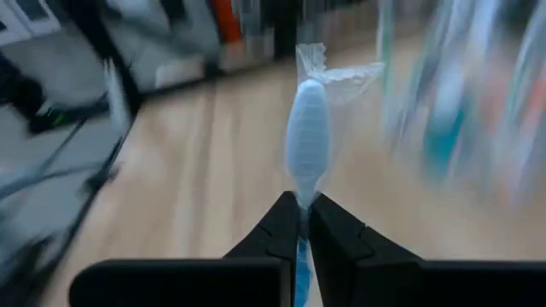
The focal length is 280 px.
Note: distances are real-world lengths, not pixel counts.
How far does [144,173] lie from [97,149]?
168mm

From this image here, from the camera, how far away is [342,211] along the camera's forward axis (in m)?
0.086

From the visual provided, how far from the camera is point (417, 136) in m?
0.363

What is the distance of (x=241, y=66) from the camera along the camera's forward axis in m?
0.611

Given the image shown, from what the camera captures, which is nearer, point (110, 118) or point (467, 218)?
point (467, 218)

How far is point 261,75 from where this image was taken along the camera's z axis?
1.983 ft

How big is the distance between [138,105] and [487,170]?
0.644 m

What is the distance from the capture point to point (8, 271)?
34.2 cm

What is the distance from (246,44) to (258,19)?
0.189 feet

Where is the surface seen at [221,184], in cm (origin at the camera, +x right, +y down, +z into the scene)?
(-7.4, 4.1, 38.2)

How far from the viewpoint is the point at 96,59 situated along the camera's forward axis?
22.64 inches

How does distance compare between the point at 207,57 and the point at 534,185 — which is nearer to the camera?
the point at 534,185

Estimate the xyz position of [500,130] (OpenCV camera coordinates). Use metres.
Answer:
(0.221, -0.025, 0.267)

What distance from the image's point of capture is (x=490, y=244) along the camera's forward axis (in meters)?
0.245

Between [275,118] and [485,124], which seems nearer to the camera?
[485,124]

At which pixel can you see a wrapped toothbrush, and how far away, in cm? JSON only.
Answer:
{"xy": [304, 136], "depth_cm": 9.2}

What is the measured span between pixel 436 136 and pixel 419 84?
0.067 metres

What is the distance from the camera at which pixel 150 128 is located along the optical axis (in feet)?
1.790
